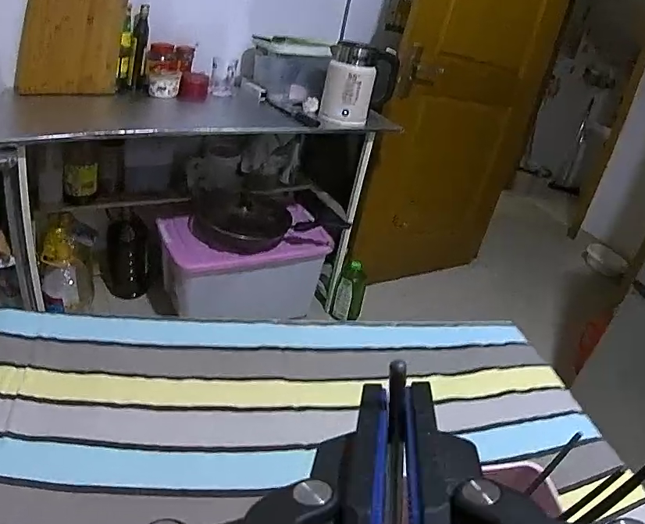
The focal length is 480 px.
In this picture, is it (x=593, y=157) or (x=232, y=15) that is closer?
(x=232, y=15)

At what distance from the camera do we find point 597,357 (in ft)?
3.978

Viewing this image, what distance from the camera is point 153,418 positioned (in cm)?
43.1

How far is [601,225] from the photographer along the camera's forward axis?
2.757 m

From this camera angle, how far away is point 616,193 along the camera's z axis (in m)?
2.620

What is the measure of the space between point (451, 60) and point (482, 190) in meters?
0.693

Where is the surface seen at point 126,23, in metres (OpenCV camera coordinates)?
(-0.614, -0.709, 1.236)

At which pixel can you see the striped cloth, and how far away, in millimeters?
(166, 440), 412 millimeters

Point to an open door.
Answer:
(479, 49)

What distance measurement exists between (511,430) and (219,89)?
53.06 inches

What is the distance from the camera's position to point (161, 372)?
0.492 metres

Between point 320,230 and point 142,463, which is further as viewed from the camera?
point 320,230

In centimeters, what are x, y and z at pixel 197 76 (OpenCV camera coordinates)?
(-40.3, -57.3, 139.6)

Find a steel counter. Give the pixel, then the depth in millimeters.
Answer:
[182, 119], 1174 millimeters

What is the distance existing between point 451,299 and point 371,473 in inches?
78.76

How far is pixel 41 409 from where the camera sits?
0.402m

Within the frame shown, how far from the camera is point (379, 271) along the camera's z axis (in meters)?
1.955

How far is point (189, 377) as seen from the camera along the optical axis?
0.495 metres

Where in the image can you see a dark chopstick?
(397, 379)

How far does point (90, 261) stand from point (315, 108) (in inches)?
35.14

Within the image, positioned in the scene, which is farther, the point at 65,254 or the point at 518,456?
the point at 65,254
